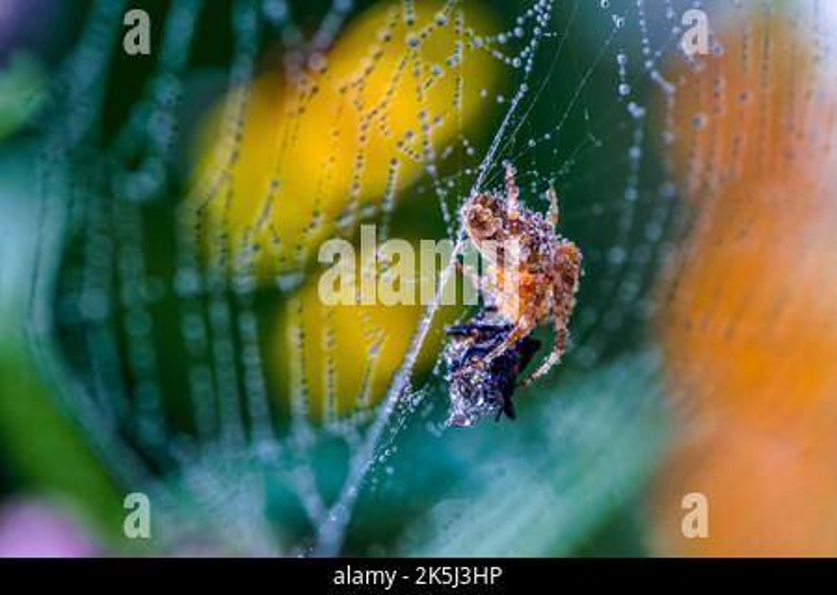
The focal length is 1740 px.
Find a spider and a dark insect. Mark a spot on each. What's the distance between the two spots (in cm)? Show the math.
Spider: at (523, 268), depth: about 13.3 cm
Dark insect: at (480, 376), depth: about 13.1 cm
Gap across the image: about 0.9 cm
Depth gap = 13.3 - 13.1 = 0.2 cm
Straight-line distance = sqrt(gap across the image^2 + depth gap^2) = sqrt(0.9^2 + 0.2^2) = 0.9 cm
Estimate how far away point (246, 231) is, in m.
0.152
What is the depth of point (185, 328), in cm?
15.2
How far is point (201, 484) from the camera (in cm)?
16.0
